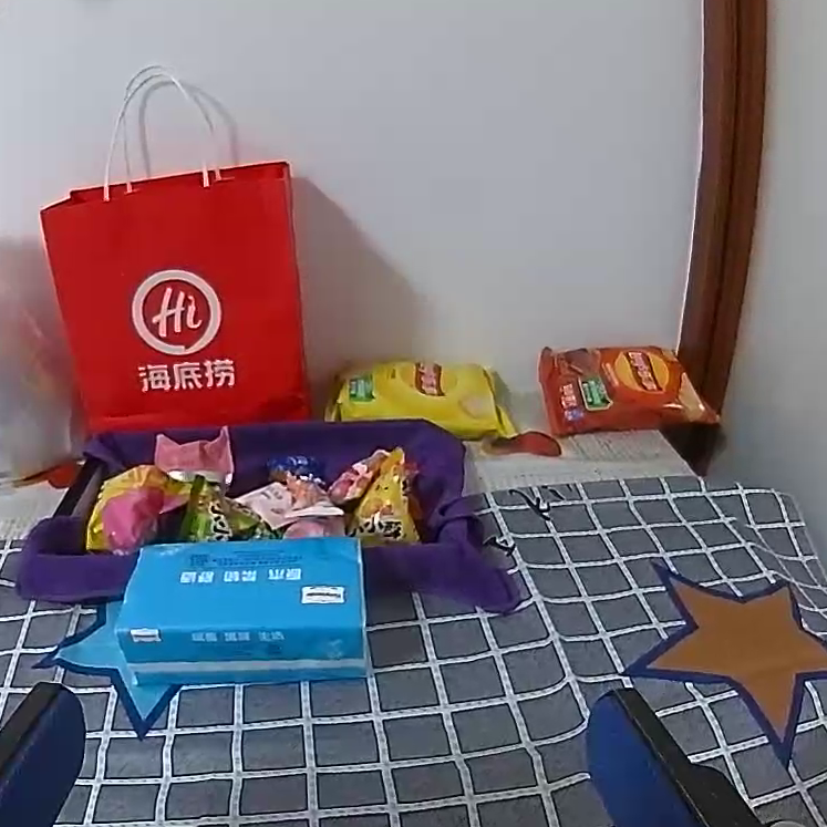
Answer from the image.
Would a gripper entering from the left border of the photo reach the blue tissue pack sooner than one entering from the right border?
yes
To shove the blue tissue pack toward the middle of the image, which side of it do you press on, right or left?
left
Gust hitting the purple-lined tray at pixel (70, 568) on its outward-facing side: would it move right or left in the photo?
right
